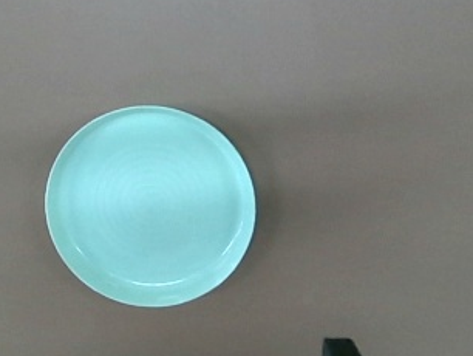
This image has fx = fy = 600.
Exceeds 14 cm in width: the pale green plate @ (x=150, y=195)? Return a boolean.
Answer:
true
